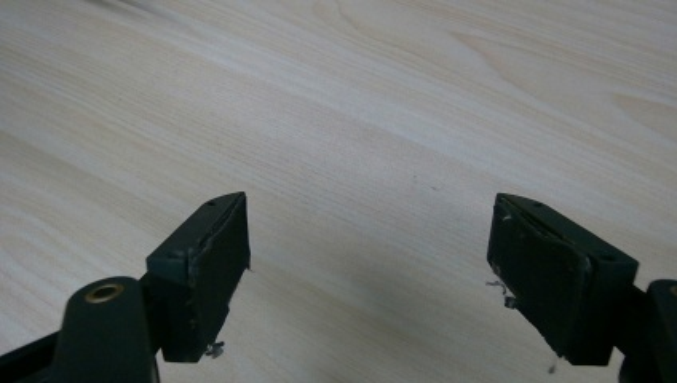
[INFO] the surface at [471, 197] camera depth: 158 millimetres
[INFO] the surface at [510, 284] observed depth: 87 millimetres
[INFO] the surface at [32, 256] depth (from camera): 157 millimetres
[INFO] the surface at [277, 48] camera range: 188 millimetres
[INFO] the surface at [48, 197] distance from viewpoint: 166 millimetres
[INFO] the surface at [569, 193] depth estimate: 157 millimetres
[INFO] the surface at [340, 289] distance to camera: 147 millimetres
